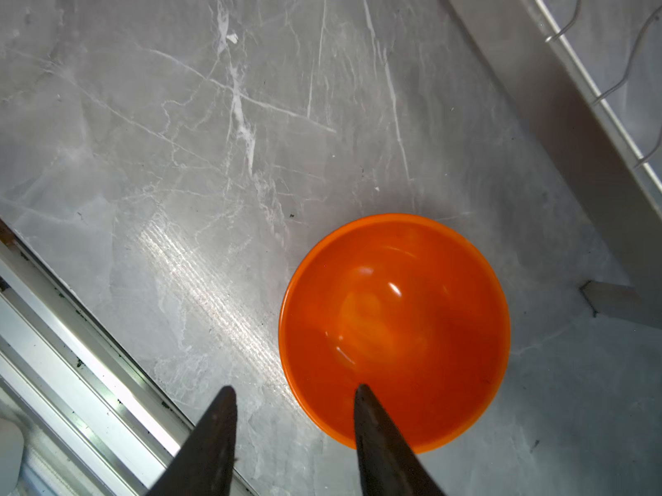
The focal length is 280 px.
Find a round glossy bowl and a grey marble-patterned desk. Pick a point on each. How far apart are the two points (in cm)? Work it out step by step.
Round glossy bowl: pixel (395, 326), depth ≈ 18.5 cm
Grey marble-patterned desk: pixel (164, 129), depth ≈ 19.2 cm
Gap in the image plane ≈ 20.0 cm
Depth gap = 19.2 - 18.5 = 0.7 cm
Distance = √(gap in the image plane² + depth gap²) = √(20.0² + 0.7²) = 20.0 cm
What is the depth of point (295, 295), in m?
0.141
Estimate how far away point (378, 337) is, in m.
0.186
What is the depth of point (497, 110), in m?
0.187
